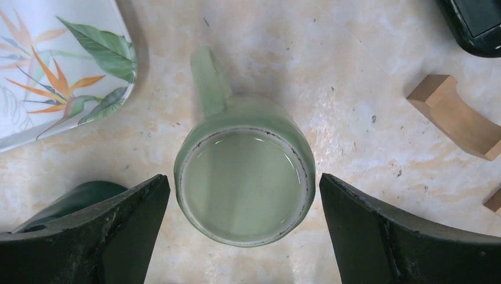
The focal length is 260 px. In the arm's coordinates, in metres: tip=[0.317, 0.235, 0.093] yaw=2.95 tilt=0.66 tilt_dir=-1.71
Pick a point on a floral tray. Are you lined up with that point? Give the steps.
Floral tray: pixel (68, 65)
Where the gripper would land if it went straight down: (243, 179)
Gap right in the picture: about -0.146 m
Gap up in the picture: about 0.069 m
Picture right, in the arm's axes = (cos(yaw), sin(yaw)) = (cos(2.95), sin(2.95)) = (-0.982, 0.190)
Picture up, in the arm's axes = (-sin(yaw), cos(yaw)) = (-0.190, -0.982)
Move = gap right * picture right + gap up * picture up = -0.146 * (-0.982, 0.190) + 0.069 * (-0.190, -0.982) = (0.130, -0.095) m
New position = tip + move = (0.317, 0.235) + (0.130, -0.095) = (0.447, 0.140) m
Distance to move = sqrt(0.130^2 + (-0.095)^2) = 0.161 m
Lined up (within 0.02 m)? 0.161 >= 0.02, so no
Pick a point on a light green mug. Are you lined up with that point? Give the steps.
Light green mug: pixel (244, 165)
Where the gripper would land if it went straight down: (243, 179)
Gap right in the picture: about 0.002 m
Gap up in the picture: about 0.013 m
Picture right, in the arm's axes = (cos(yaw), sin(yaw)) = (cos(2.95), sin(2.95)) = (-0.982, 0.190)
Picture up, in the arm's axes = (-sin(yaw), cos(yaw)) = (-0.190, -0.982)
Move = gap right * picture right + gap up * picture up = 0.002 * (-0.982, 0.190) + 0.013 * (-0.190, -0.982) = (-0.004, -0.012) m
New position = tip + move = (0.317, 0.235) + (-0.004, -0.012) = (0.313, 0.223) m
Distance to move = sqrt((-0.004)^2 + (-0.012)^2) = 0.013 m
Lined up (within 0.02 m)? 0.013 < 0.02, so yes
